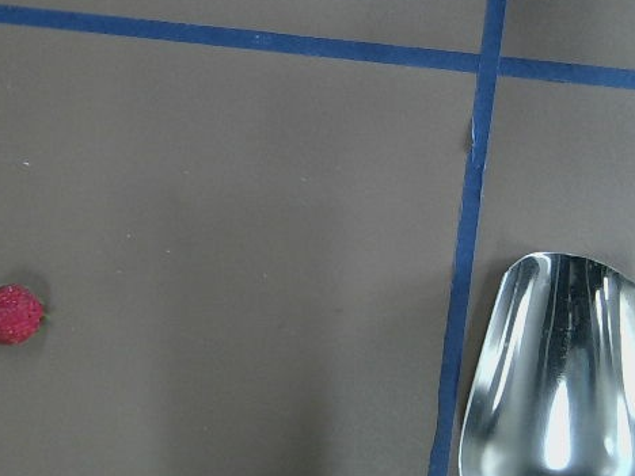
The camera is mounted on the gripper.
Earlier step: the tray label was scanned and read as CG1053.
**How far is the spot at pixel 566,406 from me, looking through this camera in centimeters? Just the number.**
30.6

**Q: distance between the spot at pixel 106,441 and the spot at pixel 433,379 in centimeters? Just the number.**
18.0

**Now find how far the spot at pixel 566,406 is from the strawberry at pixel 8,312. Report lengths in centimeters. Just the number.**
28.4

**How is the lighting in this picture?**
Rather dim, with bright reflections

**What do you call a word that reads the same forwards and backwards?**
A word that reads the same in both directions is called a palindrome.

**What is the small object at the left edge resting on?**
It is resting on the plain grey surface.

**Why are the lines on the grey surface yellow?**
The lines on the surface are blue, not yellow.

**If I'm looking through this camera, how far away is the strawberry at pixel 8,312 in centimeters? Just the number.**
32.9

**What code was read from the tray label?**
CG1053

